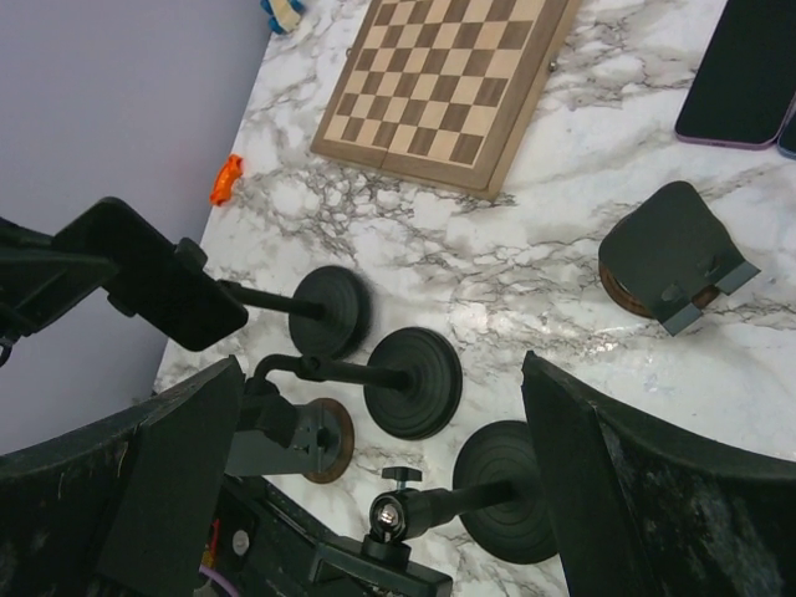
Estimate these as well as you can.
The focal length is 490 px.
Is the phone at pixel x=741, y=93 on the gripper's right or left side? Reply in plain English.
The phone at pixel x=741, y=93 is positioned to the gripper's right.

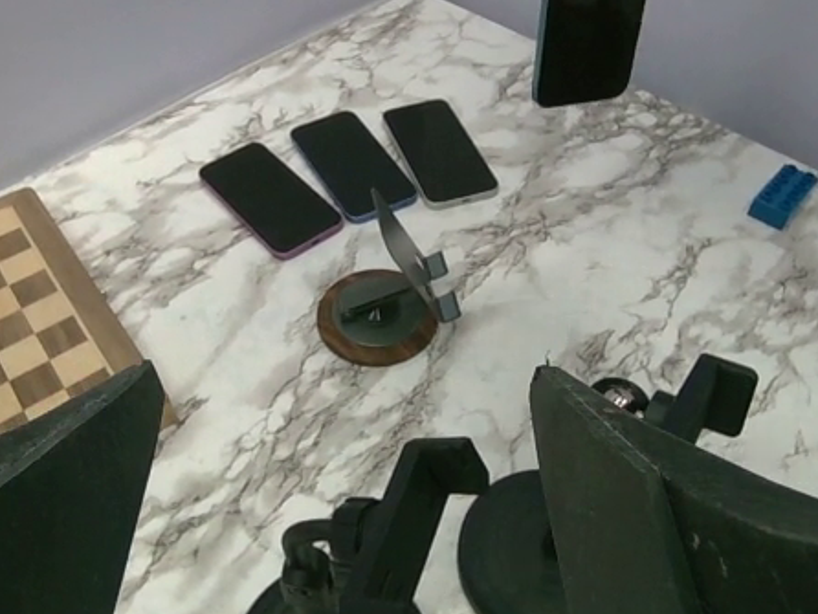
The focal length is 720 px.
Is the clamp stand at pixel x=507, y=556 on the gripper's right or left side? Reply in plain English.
The clamp stand at pixel x=507, y=556 is positioned to the gripper's right.

